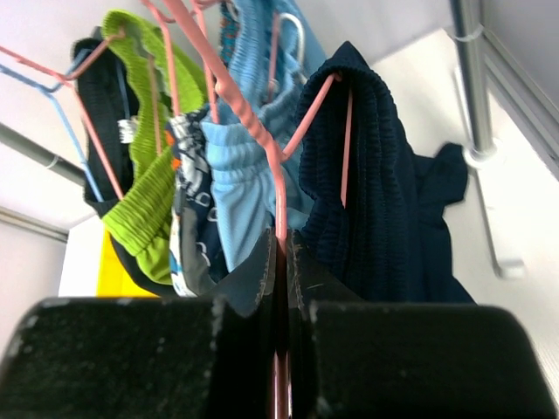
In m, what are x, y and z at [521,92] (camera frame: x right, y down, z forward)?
(0.392, -0.176, 0.552)

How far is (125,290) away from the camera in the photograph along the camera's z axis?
0.794 m

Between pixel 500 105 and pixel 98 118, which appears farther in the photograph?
pixel 500 105

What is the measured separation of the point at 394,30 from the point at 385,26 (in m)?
0.022

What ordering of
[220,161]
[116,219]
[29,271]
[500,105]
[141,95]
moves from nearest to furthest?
[220,161], [116,219], [141,95], [500,105], [29,271]

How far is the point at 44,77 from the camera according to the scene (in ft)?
1.901

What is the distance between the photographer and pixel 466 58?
1.150 ft

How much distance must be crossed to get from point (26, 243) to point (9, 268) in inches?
3.39

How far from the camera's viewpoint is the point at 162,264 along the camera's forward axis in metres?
0.348

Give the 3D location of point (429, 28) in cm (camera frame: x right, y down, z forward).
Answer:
(29.4, -34.3, 67.7)

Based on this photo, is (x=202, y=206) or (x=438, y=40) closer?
(x=202, y=206)

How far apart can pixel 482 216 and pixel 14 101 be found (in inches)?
32.24

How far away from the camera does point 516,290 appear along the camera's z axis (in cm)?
44.9

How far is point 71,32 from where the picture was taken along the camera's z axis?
537 mm

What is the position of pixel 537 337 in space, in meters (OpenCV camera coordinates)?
(0.321, 0.173, 0.417)

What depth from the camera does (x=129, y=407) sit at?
3.7 centimetres

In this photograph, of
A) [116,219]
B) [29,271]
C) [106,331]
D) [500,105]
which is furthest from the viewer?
[29,271]

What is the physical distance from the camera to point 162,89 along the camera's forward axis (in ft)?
1.502

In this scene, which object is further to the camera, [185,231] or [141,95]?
[141,95]

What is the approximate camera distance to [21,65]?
0.558m

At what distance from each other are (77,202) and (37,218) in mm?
137

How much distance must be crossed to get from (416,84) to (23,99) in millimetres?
728

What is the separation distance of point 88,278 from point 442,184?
0.860 metres
